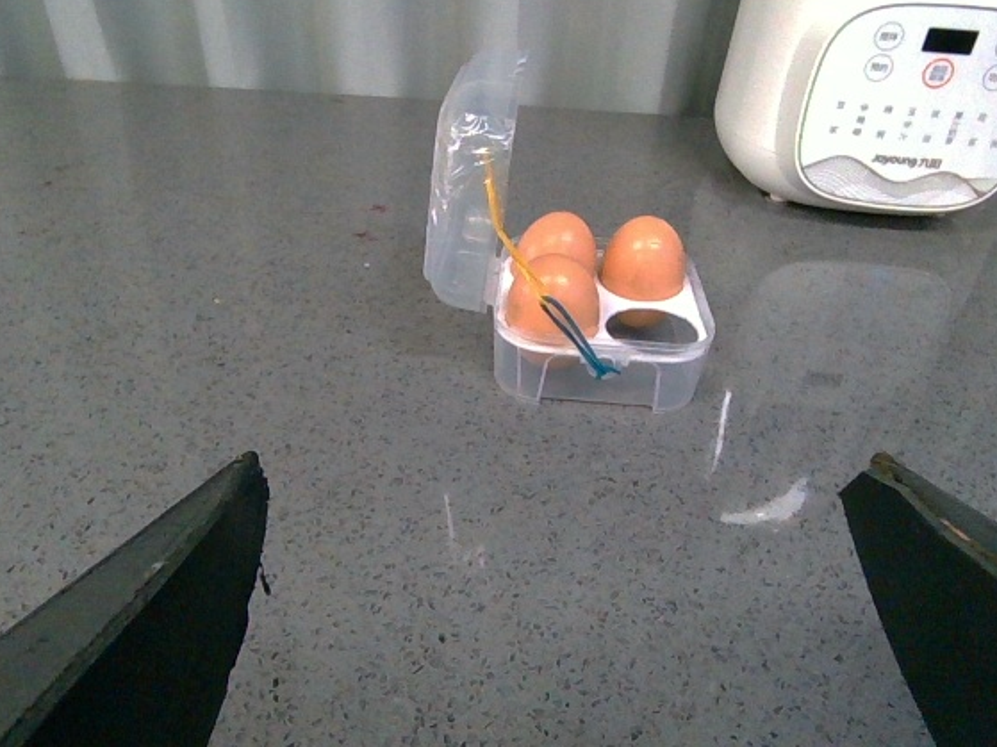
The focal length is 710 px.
side shift to align with the egg at <562, 234> - 25mm to the right
jaw tips to the egg at <562, 234> forward along the approach axis - 245mm
